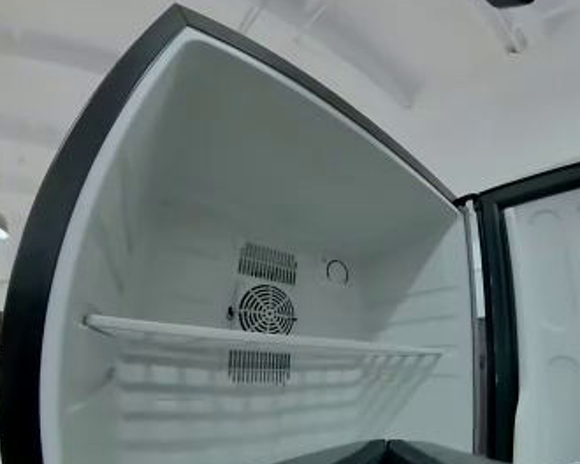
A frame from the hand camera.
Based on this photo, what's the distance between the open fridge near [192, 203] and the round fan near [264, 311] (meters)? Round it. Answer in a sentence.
Between the open fridge near [192, 203] and the round fan near [264, 311], the distance is 0.17 m.
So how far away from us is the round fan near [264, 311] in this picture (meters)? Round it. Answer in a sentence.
The distance from the camera to the round fan near [264, 311] comes out to 0.36 m.
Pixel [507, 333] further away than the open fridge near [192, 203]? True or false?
false
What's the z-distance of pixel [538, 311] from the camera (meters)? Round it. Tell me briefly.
Looking through the camera, pixel [538, 311] is about 0.19 m away.
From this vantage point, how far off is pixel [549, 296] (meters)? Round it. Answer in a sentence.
From the viewpoint of this photo, pixel [549, 296] is 0.19 m away.
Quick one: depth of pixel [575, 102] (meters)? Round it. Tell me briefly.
Measured from the camera, pixel [575, 102] is 1.42 m away.
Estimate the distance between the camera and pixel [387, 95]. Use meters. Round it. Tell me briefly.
From the lens, pixel [387, 95] is about 3.07 m away.
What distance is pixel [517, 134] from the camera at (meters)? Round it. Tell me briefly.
The distance from the camera to pixel [517, 134] is 1.84 m.
